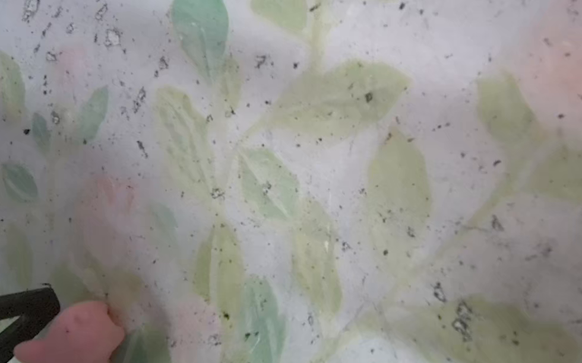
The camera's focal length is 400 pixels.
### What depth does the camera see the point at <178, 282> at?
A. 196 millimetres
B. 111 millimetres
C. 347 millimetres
A. 196 millimetres

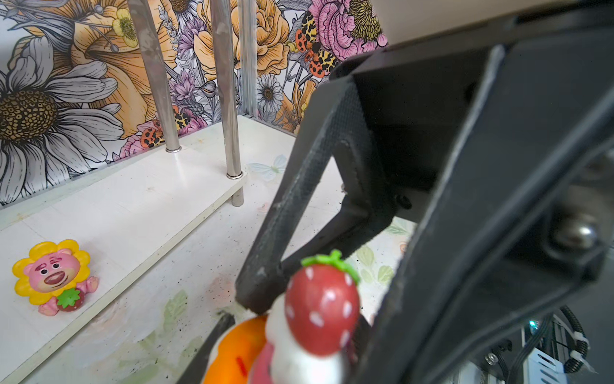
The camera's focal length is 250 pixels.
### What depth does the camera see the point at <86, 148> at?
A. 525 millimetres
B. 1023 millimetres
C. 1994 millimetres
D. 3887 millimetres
A. 525 millimetres

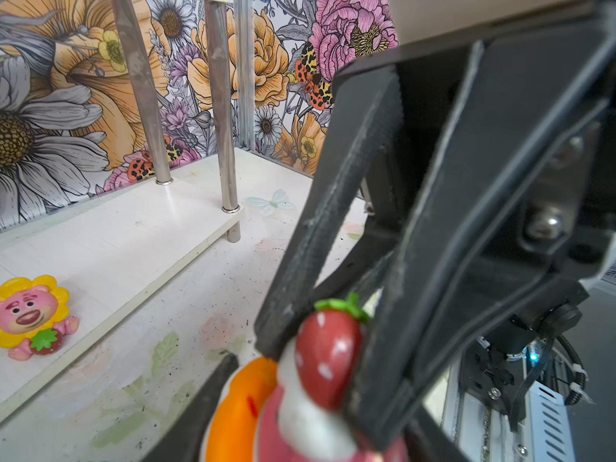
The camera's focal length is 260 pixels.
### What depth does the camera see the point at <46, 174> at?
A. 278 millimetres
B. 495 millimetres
B. 495 millimetres

